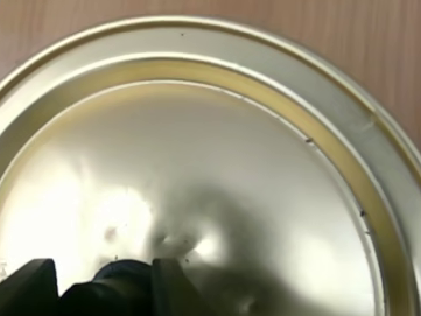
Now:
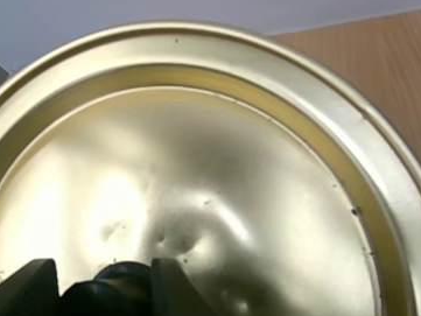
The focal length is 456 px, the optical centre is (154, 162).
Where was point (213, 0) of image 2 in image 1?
out of view
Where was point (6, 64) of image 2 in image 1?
out of view
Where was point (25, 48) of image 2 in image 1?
out of view
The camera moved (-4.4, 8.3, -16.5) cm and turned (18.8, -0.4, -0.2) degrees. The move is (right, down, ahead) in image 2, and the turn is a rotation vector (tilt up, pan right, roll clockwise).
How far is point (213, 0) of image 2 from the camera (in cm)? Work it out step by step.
In image 1: out of view, so can't triangulate
Depth ~ 43.6 cm
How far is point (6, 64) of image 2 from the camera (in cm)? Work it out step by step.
In image 1: out of view, so can't triangulate
Depth ~ 57.4 cm
